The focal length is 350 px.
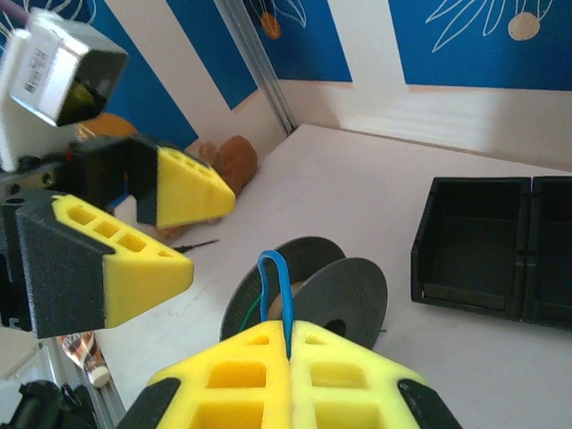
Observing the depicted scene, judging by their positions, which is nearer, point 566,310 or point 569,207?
point 566,310

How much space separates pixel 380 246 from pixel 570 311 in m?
0.26

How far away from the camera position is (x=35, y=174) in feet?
0.56

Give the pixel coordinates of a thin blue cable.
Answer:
[283,286]

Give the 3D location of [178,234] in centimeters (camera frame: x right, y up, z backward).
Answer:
(-24.4, -4.6, -80.9)

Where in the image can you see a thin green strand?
(248, 316)

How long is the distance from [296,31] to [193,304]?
588 mm

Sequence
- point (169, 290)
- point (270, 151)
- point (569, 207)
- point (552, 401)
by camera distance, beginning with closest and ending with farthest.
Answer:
point (169, 290) < point (552, 401) < point (569, 207) < point (270, 151)

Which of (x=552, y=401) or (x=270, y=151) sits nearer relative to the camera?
(x=552, y=401)

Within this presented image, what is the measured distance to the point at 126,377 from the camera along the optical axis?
0.60m

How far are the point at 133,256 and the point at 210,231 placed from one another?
66.2cm

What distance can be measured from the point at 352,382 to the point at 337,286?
28.8 centimetres

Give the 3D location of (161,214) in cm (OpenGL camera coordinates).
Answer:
(-9.0, 0.0, -25.6)

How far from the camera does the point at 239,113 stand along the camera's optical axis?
899mm

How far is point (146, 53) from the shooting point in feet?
2.37

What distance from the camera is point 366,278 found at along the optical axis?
15.21 inches

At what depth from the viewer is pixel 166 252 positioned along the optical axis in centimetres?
15.2

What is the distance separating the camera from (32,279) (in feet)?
0.45

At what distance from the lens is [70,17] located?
62.8 centimetres
